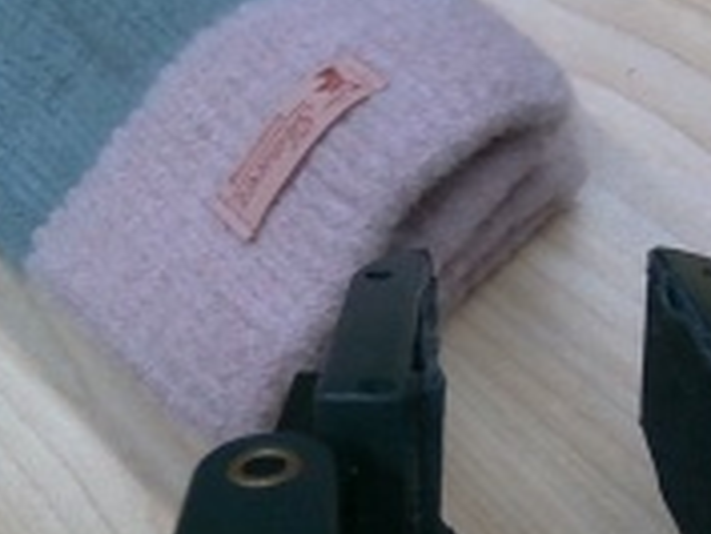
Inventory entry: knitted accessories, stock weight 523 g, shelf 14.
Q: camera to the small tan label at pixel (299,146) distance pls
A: 13.0 cm
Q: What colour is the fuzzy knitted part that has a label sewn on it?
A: The fuzzy knitted part is a pale pinkish-lilac.
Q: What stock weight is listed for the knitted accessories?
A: 523 g
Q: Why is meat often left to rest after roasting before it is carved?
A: Resting helps the meat keep more of its juices when it is cut.
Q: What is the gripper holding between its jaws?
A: Nothing, the jaws are open.
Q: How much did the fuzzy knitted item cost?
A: Can't tell from the photo.
